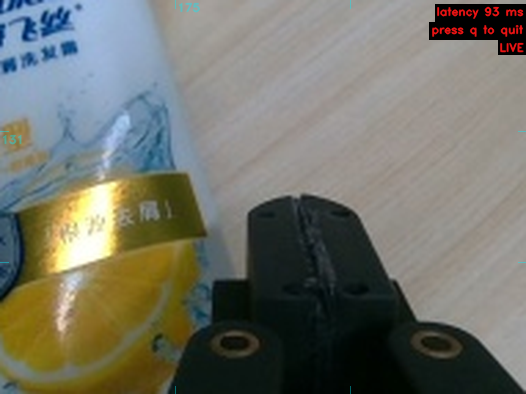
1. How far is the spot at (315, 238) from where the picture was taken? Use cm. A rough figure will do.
approximately 9 cm
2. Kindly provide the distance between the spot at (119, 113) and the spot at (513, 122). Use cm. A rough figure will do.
approximately 11 cm
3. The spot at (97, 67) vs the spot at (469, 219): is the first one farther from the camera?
nope
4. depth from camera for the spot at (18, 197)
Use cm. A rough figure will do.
approximately 10 cm
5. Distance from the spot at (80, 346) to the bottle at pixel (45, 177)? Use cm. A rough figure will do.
approximately 3 cm
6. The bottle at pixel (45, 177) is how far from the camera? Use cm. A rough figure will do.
approximately 11 cm
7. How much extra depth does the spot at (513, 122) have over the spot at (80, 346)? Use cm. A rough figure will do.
approximately 6 cm
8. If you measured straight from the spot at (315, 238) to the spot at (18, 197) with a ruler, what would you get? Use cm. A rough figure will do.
approximately 5 cm
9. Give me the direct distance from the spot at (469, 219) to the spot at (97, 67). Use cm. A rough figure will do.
approximately 10 cm
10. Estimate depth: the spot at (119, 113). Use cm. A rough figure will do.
approximately 11 cm
